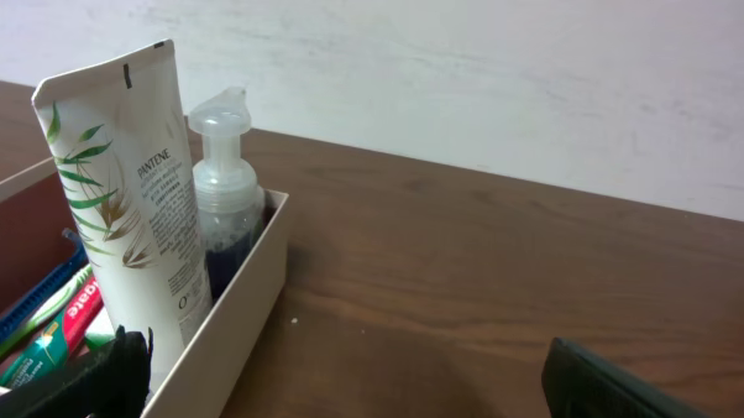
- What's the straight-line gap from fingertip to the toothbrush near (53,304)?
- Approximately 11.4 inches.
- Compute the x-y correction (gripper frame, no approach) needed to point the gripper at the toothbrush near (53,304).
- 8.4 inches to the left, then 4.1 inches down.
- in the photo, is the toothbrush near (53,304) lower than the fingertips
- No.
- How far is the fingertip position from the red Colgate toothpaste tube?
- Roughly 10.0 inches.
